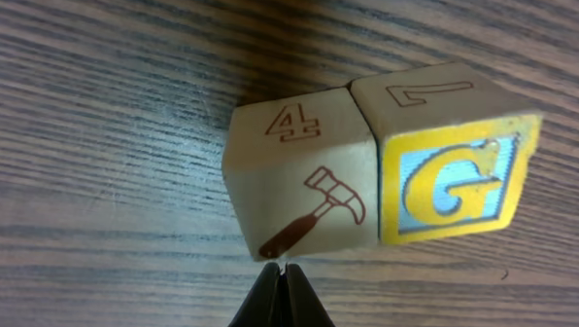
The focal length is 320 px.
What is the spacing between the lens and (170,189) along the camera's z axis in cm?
10.0

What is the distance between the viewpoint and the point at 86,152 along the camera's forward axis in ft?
0.30

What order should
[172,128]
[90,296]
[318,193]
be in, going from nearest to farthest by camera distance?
[318,193], [172,128], [90,296]

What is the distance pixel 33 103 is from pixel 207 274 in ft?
0.27

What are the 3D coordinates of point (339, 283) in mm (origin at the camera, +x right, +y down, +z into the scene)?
(21, 50, 131)

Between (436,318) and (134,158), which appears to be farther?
(436,318)

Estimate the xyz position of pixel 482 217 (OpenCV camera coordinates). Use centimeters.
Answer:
(4.2, 1.2, 6.9)

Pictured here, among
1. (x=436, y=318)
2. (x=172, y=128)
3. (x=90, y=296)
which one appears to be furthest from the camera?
(x=436, y=318)

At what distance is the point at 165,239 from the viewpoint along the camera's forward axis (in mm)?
112

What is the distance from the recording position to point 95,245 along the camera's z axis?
0.367 feet

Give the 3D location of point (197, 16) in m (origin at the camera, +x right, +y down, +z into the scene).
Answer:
(-0.021, -0.034, 0.072)

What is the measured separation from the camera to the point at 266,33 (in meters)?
0.07

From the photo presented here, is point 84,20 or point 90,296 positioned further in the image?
point 90,296

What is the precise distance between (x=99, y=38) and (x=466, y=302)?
17.1 centimetres

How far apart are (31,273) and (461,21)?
167 mm

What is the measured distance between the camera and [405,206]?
66 millimetres

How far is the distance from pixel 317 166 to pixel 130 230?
8.1 cm

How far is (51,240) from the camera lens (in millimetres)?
110

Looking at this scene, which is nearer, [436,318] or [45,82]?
[45,82]

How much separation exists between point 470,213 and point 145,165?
87 millimetres

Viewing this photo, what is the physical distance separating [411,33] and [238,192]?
0.06 meters

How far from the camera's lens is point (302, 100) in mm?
81

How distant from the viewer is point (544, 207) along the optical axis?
11.2cm
